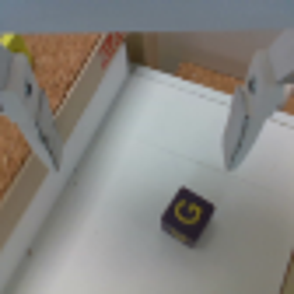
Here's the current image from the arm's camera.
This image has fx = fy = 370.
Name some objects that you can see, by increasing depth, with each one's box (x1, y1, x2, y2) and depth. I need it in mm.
yellow object: [0, 35, 32, 63]; 257 mm
dark purple letter cube: [161, 189, 214, 245]; 305 mm

